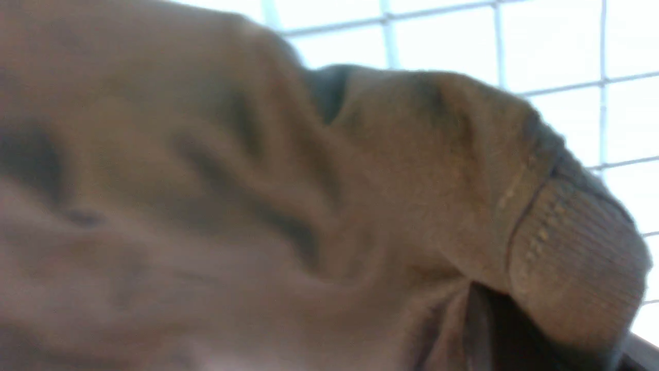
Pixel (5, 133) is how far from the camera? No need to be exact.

17 cm.

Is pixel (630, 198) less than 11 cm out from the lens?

no

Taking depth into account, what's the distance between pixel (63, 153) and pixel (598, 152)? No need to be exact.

I get 22 cm.

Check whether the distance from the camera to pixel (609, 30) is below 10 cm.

no

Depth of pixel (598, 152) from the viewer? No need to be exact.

Estimated at 21 cm.

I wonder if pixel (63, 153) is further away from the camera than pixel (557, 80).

no

